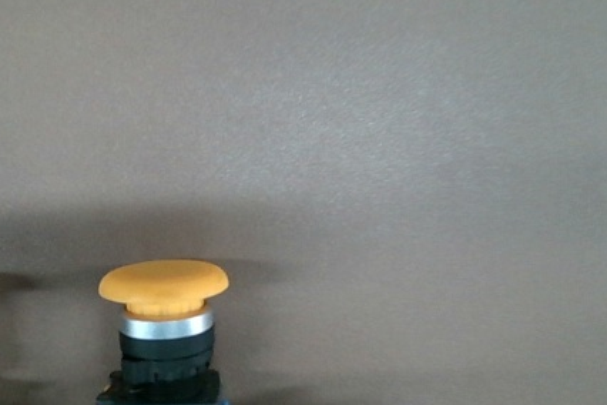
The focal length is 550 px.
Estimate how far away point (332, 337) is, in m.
0.19
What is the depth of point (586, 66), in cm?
18.0
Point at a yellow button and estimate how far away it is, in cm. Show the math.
Pixel: (160, 290)
Edge pixels: (99, 289), (225, 289)
Size in the image = 225 - 99 = 126 px
True size: about 3.7 cm
Distance from the camera = focal length * true size / size in the image = 550 * 3.7 / 126 = 16.2 cm
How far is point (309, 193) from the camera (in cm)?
18.4
